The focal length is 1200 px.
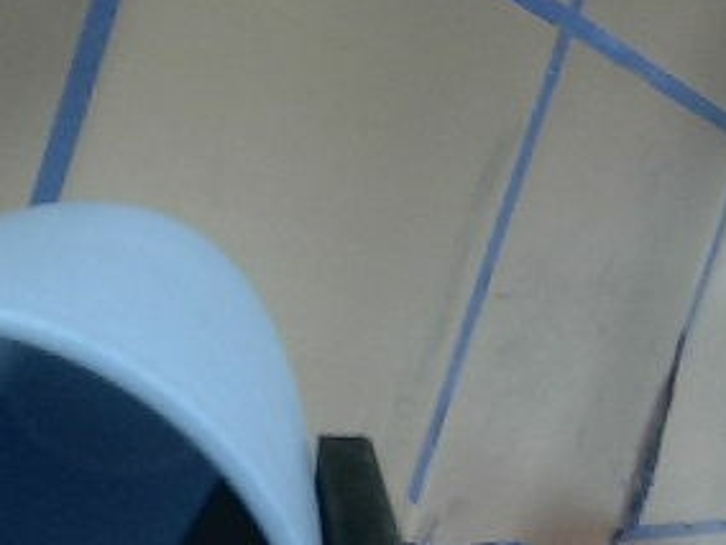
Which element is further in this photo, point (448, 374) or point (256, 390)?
point (448, 374)

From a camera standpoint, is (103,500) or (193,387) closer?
(193,387)

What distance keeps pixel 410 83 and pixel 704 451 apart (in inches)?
17.65

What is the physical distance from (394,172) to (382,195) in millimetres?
10

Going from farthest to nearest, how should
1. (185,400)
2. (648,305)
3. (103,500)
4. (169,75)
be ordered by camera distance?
(648,305), (169,75), (103,500), (185,400)

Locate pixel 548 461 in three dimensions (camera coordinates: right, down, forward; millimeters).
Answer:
(91, 94, 622)

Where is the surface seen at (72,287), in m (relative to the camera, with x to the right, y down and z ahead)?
(-0.033, 0.002, 0.133)

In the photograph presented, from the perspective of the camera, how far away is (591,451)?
65.9 centimetres

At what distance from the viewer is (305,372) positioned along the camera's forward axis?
1.435ft

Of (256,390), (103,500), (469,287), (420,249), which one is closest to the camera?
(256,390)

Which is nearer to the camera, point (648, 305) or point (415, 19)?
point (415, 19)

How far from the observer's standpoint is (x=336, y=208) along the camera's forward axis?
42.2cm

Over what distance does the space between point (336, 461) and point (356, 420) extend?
1.058 ft

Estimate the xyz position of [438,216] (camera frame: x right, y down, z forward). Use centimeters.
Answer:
(2.9, -2.2, 47.5)

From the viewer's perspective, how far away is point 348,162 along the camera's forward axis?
42.0cm

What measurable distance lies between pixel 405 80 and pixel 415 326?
0.346ft

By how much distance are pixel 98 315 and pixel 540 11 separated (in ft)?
1.28

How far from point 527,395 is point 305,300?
191 millimetres

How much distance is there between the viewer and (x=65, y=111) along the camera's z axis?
0.32m

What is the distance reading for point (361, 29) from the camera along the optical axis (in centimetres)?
40.3

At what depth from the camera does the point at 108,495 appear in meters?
0.23

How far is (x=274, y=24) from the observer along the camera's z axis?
1.212ft

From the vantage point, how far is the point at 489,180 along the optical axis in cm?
49.6
